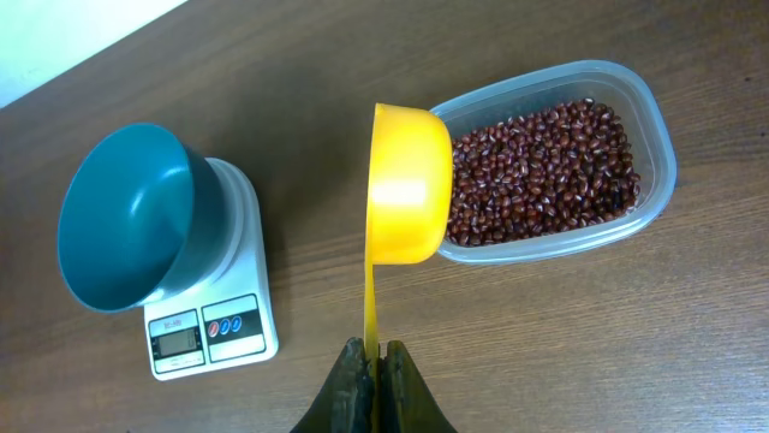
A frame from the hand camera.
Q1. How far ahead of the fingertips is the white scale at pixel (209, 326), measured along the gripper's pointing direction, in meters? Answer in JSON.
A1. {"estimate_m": 0.231}

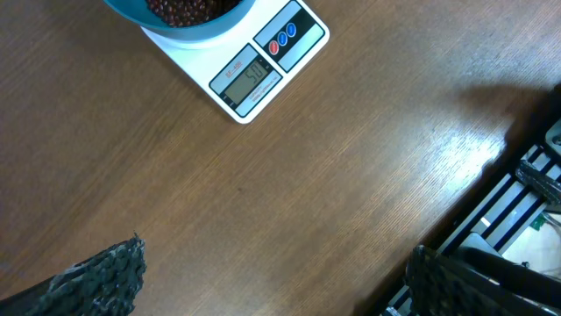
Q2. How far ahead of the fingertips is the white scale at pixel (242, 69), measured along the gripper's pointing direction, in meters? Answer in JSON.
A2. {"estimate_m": 0.266}

